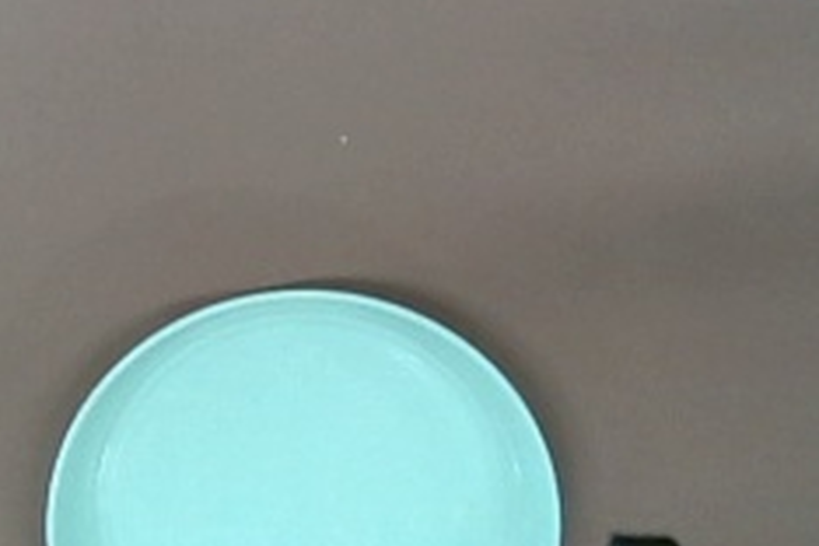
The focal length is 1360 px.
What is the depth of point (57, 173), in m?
0.523
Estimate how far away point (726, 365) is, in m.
0.533
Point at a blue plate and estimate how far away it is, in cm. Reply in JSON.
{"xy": [306, 495], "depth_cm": 54.2}
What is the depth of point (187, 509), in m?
0.542
